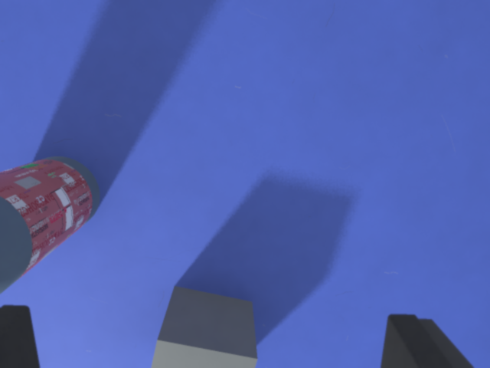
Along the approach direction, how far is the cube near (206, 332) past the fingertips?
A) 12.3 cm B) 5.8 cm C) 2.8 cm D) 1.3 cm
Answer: A) 12.3 cm
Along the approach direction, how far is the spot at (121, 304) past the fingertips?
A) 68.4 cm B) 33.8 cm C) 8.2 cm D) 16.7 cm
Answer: D) 16.7 cm
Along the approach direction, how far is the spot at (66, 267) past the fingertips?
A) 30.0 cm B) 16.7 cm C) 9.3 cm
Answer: B) 16.7 cm
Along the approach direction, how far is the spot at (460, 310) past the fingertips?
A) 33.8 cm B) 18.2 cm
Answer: B) 18.2 cm
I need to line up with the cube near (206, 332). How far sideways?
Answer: Left 1.9 cm.
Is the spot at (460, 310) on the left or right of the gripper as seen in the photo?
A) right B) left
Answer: A) right
